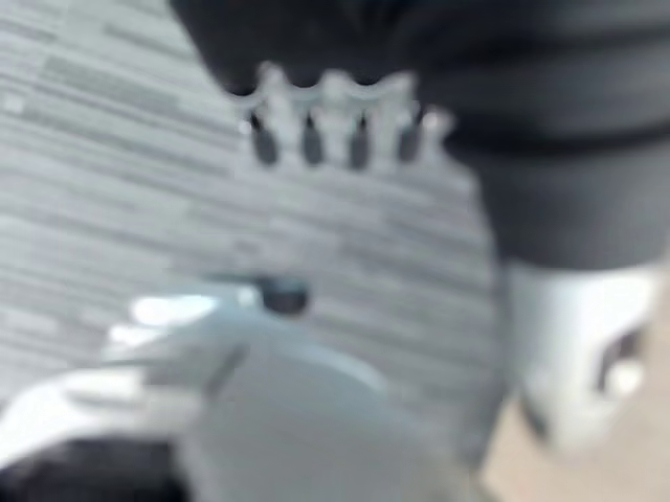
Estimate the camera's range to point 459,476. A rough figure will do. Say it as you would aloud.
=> Thirteen centimetres.
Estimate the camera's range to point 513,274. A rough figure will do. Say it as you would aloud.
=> Twelve centimetres.
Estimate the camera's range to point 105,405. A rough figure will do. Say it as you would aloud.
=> Twelve centimetres.
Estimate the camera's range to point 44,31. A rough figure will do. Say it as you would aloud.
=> Fifty-two centimetres.
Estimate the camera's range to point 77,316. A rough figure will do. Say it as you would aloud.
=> Fifty-six centimetres.
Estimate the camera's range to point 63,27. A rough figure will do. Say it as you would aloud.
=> Fifty-three centimetres.
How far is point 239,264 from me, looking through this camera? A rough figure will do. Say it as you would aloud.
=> Fifty-nine centimetres.
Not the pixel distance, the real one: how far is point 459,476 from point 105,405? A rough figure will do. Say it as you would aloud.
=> Thirteen centimetres.
